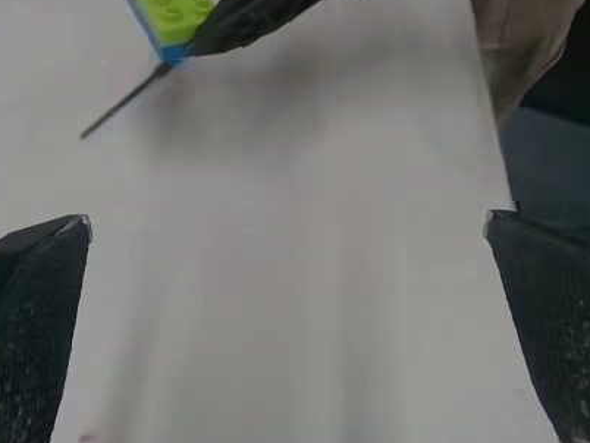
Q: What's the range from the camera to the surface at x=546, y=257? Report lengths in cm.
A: 9 cm
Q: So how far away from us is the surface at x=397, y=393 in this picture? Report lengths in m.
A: 0.24 m
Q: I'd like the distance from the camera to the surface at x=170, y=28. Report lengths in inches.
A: 10 in
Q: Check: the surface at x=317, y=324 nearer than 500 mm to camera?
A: yes
